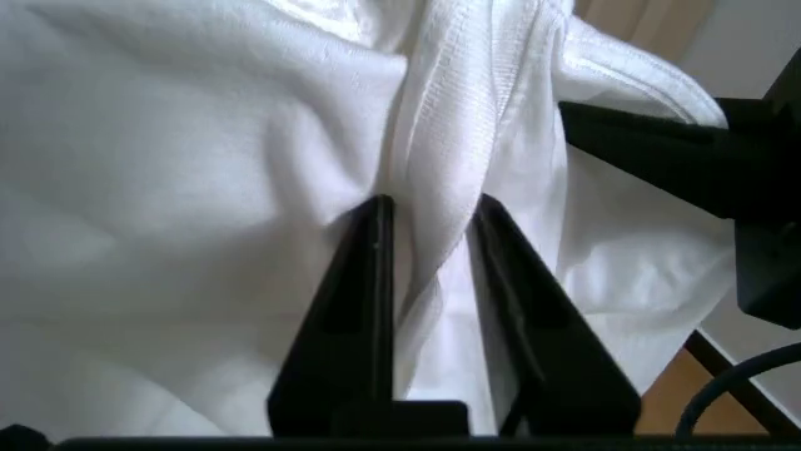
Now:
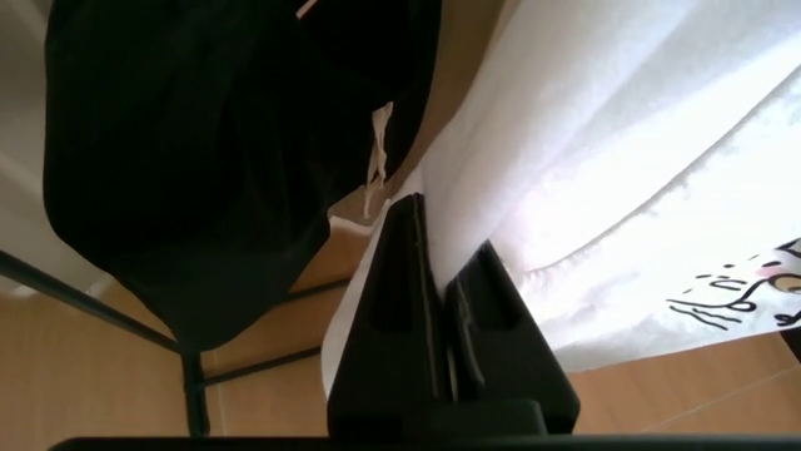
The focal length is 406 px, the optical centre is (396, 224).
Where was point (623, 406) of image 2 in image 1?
out of view
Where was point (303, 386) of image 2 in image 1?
out of view
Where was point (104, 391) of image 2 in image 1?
out of view
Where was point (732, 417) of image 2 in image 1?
out of view
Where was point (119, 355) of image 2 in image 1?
out of view
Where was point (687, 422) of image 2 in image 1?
out of view
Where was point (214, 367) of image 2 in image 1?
out of view
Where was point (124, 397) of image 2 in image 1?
out of view
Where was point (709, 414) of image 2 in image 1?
out of view
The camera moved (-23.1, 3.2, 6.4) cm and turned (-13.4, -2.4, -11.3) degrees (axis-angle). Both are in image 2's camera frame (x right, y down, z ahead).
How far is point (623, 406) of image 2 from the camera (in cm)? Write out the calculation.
Same point in image 1: out of view, so can't triangulate
Depth ≈ 106.0 cm
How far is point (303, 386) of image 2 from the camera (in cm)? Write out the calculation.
Same point in image 1: out of view, so can't triangulate
Depth ≈ 102.5 cm
